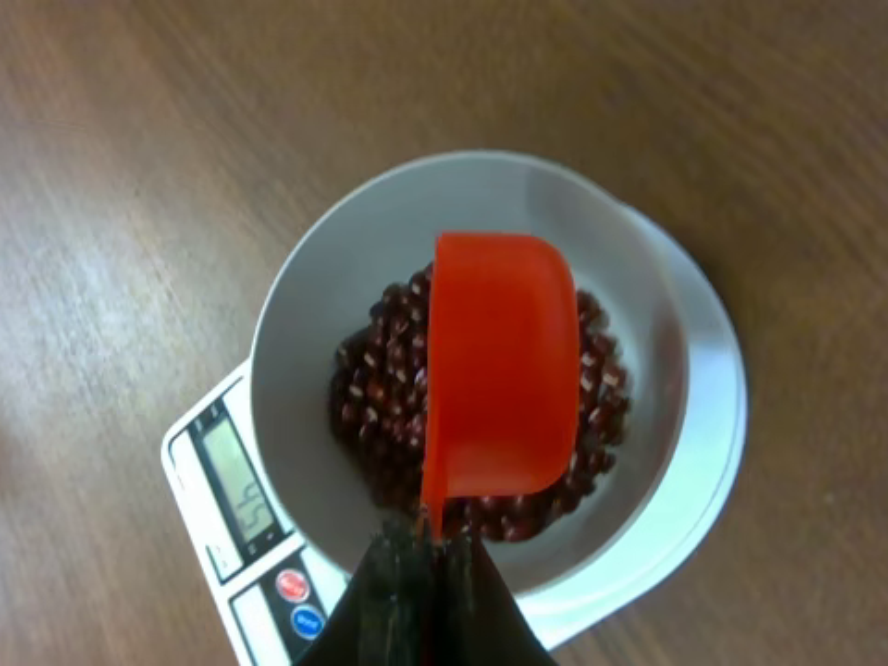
Q: Tapping the scale at (276, 583) on its right edge sends it which way, toward the centre or away from the centre of the image?
1: away from the centre
2: toward the centre
A: 1
Q: Suppose a fan blew on the scale at (276, 583) from the side that faces the centre of the picture. Which way would it get pushed, right or left?
1: left
2: right
A: 1
